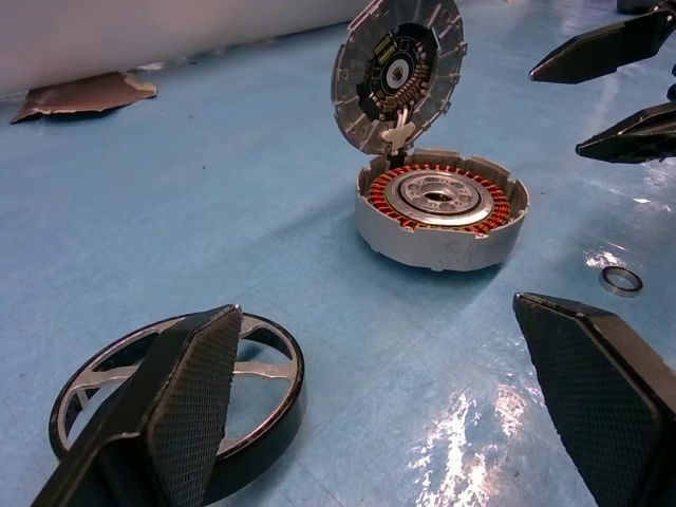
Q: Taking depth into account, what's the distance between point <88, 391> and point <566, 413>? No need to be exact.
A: Approximately 152 millimetres.
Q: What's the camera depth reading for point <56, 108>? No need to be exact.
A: Approximately 348 millimetres.
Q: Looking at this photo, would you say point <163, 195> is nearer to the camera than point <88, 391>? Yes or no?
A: No.
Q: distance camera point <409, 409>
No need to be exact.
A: Approximately 159 millimetres.
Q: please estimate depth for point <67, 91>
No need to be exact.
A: Approximately 386 millimetres.
